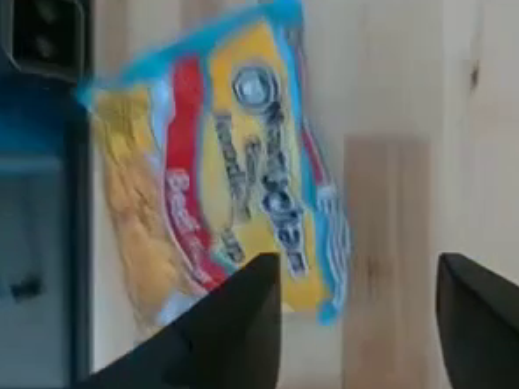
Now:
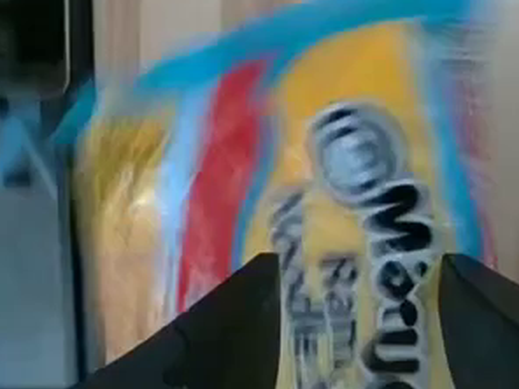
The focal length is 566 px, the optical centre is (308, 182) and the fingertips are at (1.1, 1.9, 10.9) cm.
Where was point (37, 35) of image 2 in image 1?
[64, 47]
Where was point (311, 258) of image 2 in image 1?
[239, 144]
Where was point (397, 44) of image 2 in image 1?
[267, 30]
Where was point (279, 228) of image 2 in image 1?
[220, 132]
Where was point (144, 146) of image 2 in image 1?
[136, 111]
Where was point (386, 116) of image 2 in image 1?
[266, 68]
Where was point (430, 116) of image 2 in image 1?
[286, 65]
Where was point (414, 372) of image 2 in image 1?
[286, 185]
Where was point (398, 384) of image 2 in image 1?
[279, 191]
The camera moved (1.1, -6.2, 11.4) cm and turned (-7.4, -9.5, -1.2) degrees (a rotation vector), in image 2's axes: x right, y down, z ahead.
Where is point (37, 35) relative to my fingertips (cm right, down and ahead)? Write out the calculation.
Same point in image 1: (64, 47)
Lens distortion: small
Corrected for the turn = (64, 47) rotated by (7.4, 9.5, 1.2) degrees = (165, -27)
Shift in x = 165 - 37 = 128 px
Pixels from centre = 165 - 308 = -143 px
Depth = (focal length * move right - pixels from centre * move ahead) / shift = (566 * 1.1 - (-143) * 11.4) / 128 = (622.6 - (-1630.2)) / 128 = 2252.8 / 128 = 17.6 cm
Right of the camera = (x - centre x) * depth / focal length = (37 - 308) * 17.6 / 566 = -8.4 cm
Down from the camera = (y - centre y) * depth / focal length = (35 - 182) * 17.6 / 566 = -4.6 cm
Offset = (right, down, depth) - fingertips = (-8.4, -4.6, 17.6) - (1.1, 1.9, 10.9) = (-9.5, -6.5, 6.7) cm
Would the fingertips close on that exact spot? no
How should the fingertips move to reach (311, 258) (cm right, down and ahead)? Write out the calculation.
Same point in image 1: (239, 144)
Lens distortion: small
Corrected for the turn = (239, 144) rotated by (7.4, 9.5, 1.2) degrees = (335, 69)
Shift in y = 69 - 258 = -189 px
Pixels from centre = 69 - 182 = -113 px
Depth = (focal length * move down - pixels from centre * move ahead) / shift = (566 * (-6.2) - (-113) * 11.4) / (-189) = (-3509.2 - (-1288.2)) / (-189) = -2221 / (-189) = 11.8 cm
Right of the camera = (x - centre x) * depth / focal length = (311 - 308) * 11.8 / 566 = 0.1 cm
Down from the camera = (y - centre y) * depth / focal length = (258 - 182) * 11.8 / 566 = 1.6 cm
Offset = (right, down, depth) - fingertips = (0.1, 1.6, 11.8) - (1.1, 1.9, 10.9) = (-1.0, -0.3, 0.9) cm
Would the fingertips close on that exact spot? maybe
